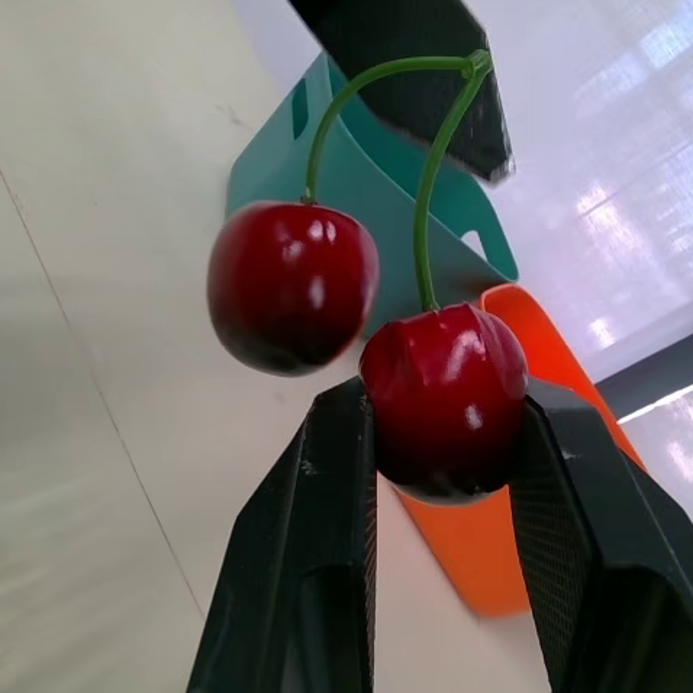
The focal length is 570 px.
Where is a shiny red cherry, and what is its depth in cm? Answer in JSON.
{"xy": [295, 273], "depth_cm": 8.9}
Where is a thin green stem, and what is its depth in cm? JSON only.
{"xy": [479, 58], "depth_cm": 9.1}
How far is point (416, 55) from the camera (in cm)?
10.0
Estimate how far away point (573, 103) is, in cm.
68.3
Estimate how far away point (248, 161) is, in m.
0.460
